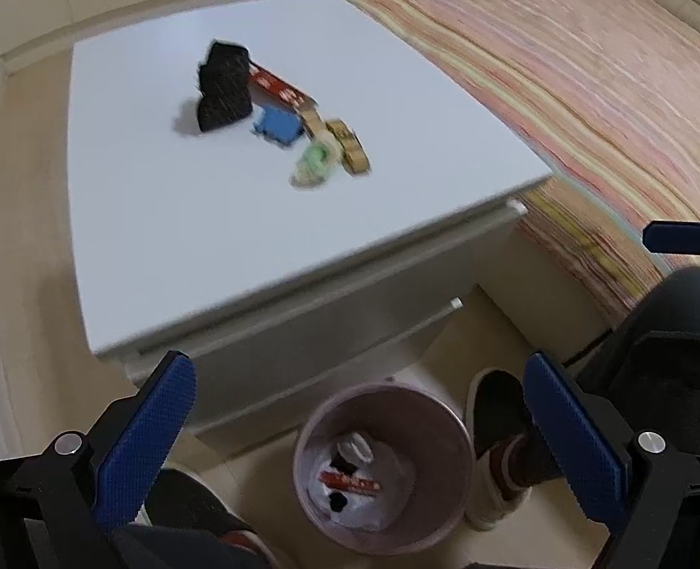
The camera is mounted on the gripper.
Prompt: Which is closer to the camera if you compare the pink bin at (383, 466) and pixel (618, 296)? Reply in plain English.
Response: It's pixel (618, 296).

Prompt: Which is closer to the camera if you compare pixel (340, 556) and pixel (24, 311)? Reply in plain English.
Response: It's pixel (340, 556).

Prompt: Which is closer to the camera if you compare pixel (353, 307) and pixel (664, 88)? Reply in plain English.
Response: It's pixel (353, 307).

Prompt: Which is closer to the camera if you compare pixel (367, 425) and pixel (375, 81)? Reply in plain English.
Response: It's pixel (375, 81).

